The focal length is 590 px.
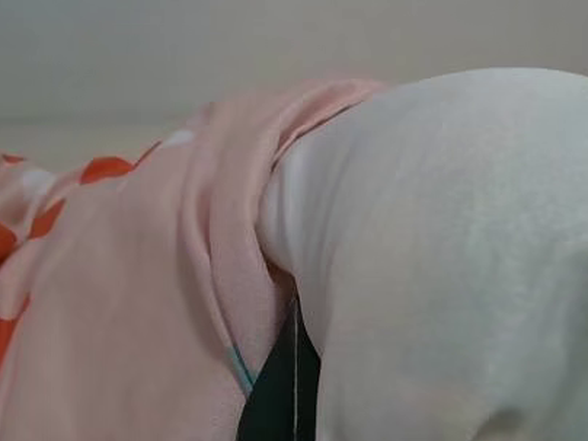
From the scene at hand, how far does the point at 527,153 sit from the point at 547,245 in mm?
11

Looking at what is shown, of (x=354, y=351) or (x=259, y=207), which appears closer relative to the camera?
(x=354, y=351)

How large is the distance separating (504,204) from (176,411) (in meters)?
0.073

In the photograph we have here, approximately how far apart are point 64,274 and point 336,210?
111 millimetres

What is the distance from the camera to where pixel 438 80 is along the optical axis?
0.277 ft

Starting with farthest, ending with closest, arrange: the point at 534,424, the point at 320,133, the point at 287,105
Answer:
1. the point at 287,105
2. the point at 320,133
3. the point at 534,424

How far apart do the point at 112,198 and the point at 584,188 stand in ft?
0.468

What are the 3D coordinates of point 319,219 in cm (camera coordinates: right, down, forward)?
(0.4, 0.0, 8.8)

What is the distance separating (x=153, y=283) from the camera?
13.6 centimetres

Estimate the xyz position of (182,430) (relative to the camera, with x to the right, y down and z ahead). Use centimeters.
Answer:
(-2.0, 3.7, 10.5)

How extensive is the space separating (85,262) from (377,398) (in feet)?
0.391

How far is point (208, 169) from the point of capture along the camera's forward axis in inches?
5.59

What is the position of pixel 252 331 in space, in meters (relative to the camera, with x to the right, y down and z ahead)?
(-0.007, 0.020, 0.106)

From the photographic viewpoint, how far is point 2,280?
21.4cm

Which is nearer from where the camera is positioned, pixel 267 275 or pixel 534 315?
pixel 534 315

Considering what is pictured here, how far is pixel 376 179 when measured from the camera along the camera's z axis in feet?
0.247

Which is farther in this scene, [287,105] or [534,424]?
[287,105]

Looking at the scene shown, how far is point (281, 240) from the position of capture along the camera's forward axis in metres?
0.103

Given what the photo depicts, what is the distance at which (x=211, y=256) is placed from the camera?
4.65 inches

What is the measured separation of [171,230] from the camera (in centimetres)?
13.9

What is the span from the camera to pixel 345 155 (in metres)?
0.089

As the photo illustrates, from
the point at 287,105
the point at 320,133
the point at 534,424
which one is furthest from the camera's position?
the point at 287,105

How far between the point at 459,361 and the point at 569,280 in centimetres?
1.4
